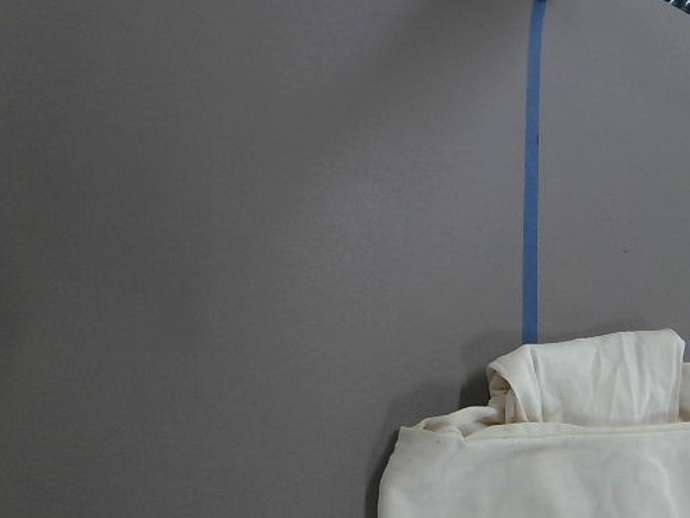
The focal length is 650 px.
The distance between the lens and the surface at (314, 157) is 31.2 cm.
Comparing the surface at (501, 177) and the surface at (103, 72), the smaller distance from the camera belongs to the surface at (103, 72).
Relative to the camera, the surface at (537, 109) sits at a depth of 38.5 cm.
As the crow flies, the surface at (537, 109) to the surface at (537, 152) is 2.9 cm.
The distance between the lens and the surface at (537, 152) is 37.7 cm.
